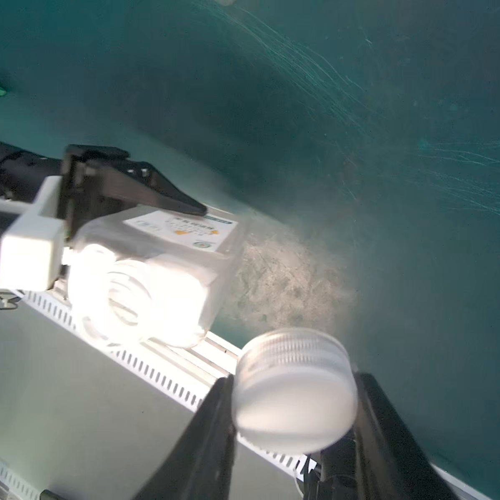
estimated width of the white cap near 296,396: 3.6 centimeters
